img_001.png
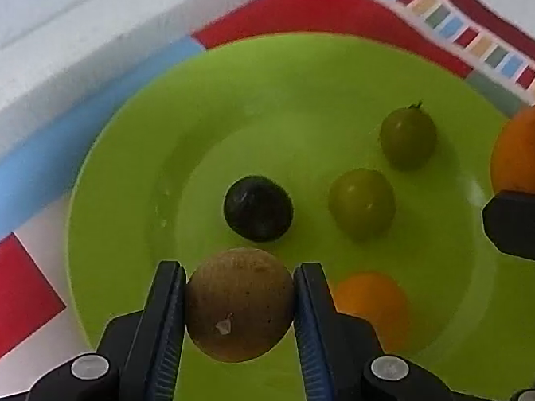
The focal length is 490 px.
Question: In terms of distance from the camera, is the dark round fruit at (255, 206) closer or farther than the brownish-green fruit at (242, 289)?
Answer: farther

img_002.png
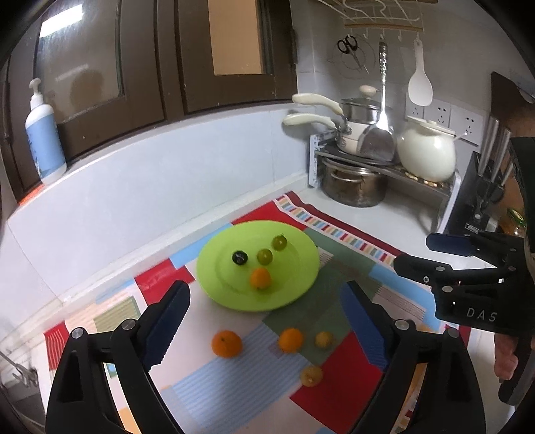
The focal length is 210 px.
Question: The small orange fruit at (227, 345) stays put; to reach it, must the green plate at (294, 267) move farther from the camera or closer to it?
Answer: closer

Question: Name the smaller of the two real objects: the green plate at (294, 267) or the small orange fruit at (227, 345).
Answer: the small orange fruit

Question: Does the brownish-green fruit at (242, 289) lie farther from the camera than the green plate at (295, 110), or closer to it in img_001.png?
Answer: closer

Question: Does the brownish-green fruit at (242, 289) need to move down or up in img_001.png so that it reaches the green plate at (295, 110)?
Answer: up

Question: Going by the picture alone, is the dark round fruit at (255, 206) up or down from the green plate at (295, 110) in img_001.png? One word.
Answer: down

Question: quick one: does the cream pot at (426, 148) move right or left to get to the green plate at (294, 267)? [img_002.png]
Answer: left

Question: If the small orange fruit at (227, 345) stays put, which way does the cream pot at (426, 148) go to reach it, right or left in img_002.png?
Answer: left

